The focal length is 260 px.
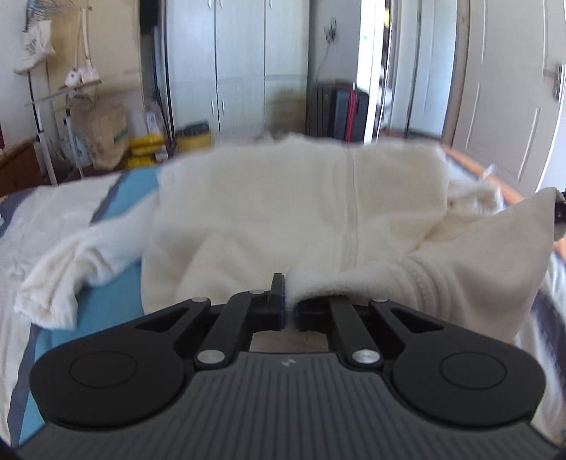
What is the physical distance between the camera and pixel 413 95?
2.398m

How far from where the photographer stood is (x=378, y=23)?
110.6cm

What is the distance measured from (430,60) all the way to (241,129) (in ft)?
7.146

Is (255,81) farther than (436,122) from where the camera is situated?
No

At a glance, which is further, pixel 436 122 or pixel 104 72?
pixel 436 122

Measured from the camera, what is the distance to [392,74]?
2.275 meters

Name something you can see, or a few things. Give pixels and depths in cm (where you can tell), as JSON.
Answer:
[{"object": "bed", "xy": [103, 304], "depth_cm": 25.7}, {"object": "cream fleece garment", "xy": [290, 209]}, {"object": "suitcase", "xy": [340, 113], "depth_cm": 119.5}]

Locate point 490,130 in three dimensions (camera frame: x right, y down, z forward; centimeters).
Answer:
(137.2, -60.1, 130.8)

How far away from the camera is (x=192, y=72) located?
147.3 cm

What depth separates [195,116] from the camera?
164.8cm

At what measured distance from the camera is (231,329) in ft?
0.235

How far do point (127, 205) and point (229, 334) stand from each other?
0.478 metres

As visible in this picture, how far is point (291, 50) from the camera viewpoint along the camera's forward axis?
1.651 meters

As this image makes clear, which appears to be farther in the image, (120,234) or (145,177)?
(145,177)

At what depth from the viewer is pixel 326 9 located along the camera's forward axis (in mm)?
1373

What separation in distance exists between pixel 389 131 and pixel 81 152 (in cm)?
280.8

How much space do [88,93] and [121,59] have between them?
32.5 cm

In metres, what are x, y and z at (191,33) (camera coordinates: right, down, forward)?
(-0.617, -1.201, 1.315)
